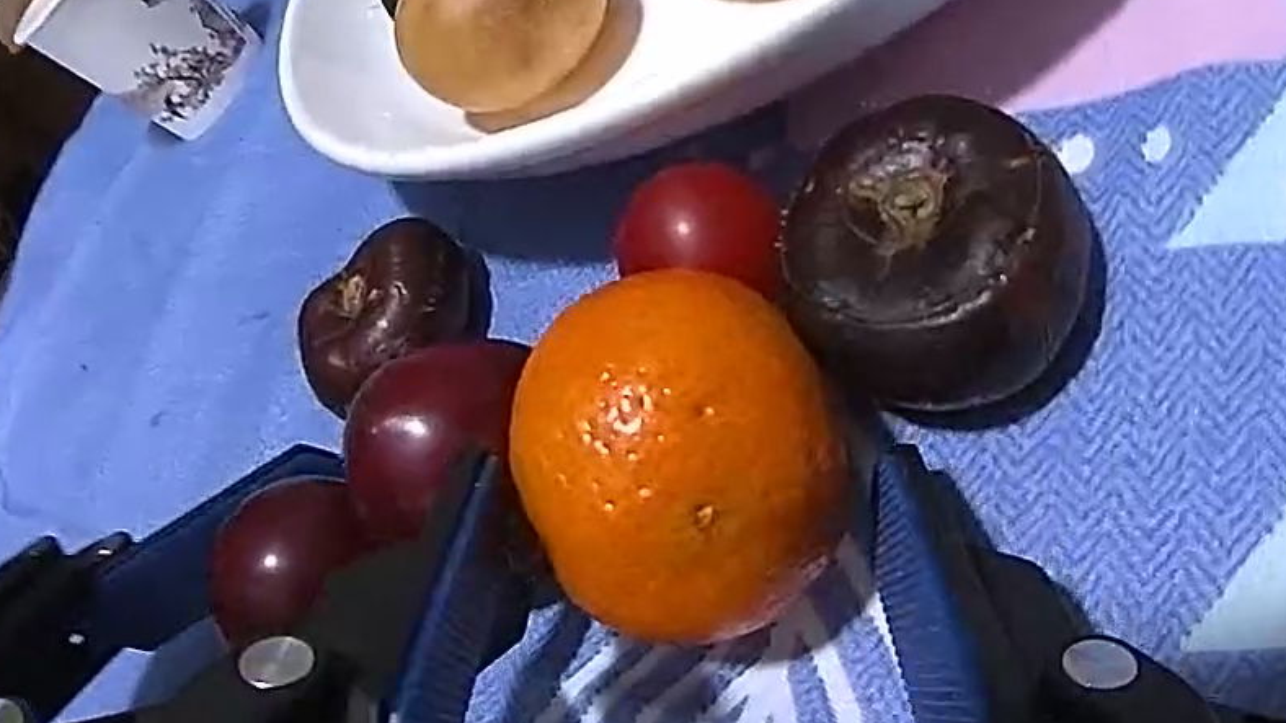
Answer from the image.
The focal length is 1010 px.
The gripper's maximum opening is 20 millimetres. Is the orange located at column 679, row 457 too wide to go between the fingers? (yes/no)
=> yes
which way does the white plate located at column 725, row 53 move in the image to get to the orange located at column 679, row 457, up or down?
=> down
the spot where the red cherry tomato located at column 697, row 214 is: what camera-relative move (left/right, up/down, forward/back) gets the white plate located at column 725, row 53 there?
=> left 4 millimetres, down 22 millimetres, forward 8 millimetres
